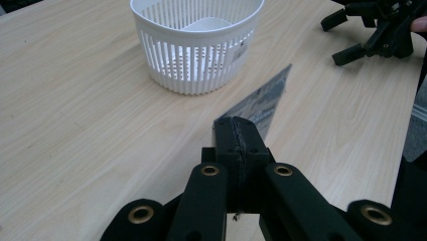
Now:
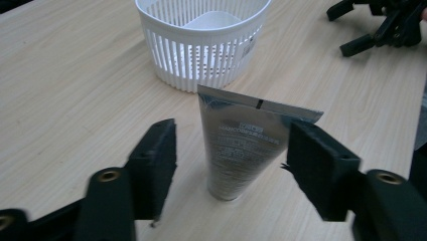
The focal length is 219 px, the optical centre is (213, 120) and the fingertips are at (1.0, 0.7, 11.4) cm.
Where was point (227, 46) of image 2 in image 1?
[216, 49]
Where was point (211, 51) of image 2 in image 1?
[202, 53]
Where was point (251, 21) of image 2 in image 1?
[241, 25]
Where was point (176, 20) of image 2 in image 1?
[172, 24]
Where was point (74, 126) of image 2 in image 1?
[66, 121]
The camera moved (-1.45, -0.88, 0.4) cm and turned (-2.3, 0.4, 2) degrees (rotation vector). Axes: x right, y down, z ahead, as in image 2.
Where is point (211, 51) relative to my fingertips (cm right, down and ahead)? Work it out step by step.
Same point in image 1: (202, 53)
Lens distortion: small, but the shift is too small to rely on once the turn is undone
Depth ≈ 22.0 cm
Right of the camera = (x - centre x) · depth / focal length = (211 - 213) · 22.0 / 219 = -0.2 cm
Down from the camera = (y - centre y) · depth / focal length = (51 - 120) · 22.0 / 219 = -6.9 cm
From the fingertips = (right, down, depth) - fingertips = (-0.2, -6.9, 22.0) - (1.0, 0.7, 11.4) = (-1.2, -7.6, 10.6) cm
Between the fingers? no
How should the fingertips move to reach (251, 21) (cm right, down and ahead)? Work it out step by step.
Same point in image 1: (241, 25)
Lens distortion: small
With the camera's turn undone = (241, 25) rotated by (2.3, -0.4, -2) degrees = (236, 14)
Shift in x = 236 - 251 = -15 px
Pixels from centre = 236 - 213 = 23 px
Depth = (focal length · move right - pixels from centre · move ahead) / shift = (219 · (-1.45) - 23 · 0.4) / (-15) = (-317.55 - 9.2) / (-15) = -326.75 / (-15) = 21.8 cm
Right of the camera = (x - centre x) · depth / focal length = (251 - 213) · 21.8 / 219 = 3.8 cm
Down from the camera = (y - centre y) · depth / focal length = (21 - 120) · 21.8 / 219 = -9.9 cm
From the fingertips = (right, down, depth) - fingertips = (3.8, -9.9, 21.8) - (1.0, 0.7, 11.4) = (2.8, -10.6, 10.4) cm
Between the fingers? no
